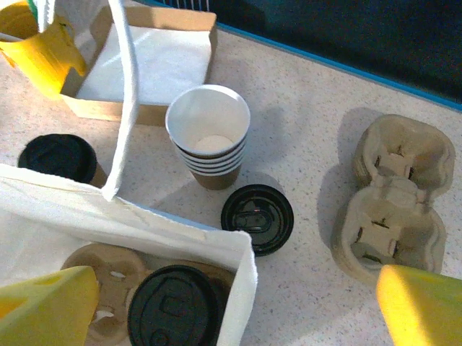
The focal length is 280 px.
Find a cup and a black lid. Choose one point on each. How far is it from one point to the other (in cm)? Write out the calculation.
Cup: at (45, 55), depth ≈ 41.6 cm
Black lid: at (257, 209), depth ≈ 37.1 cm
Offset in the image plane ≈ 38.2 cm
Depth offset = 41.6 - 37.1 = 4.5 cm
Straight-line distance = √(offset in the image plane² + depth offset²) = √(38.2² + 4.5²) = 38.5 cm
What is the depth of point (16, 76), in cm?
51.4
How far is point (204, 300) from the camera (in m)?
0.24
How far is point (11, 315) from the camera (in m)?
0.06
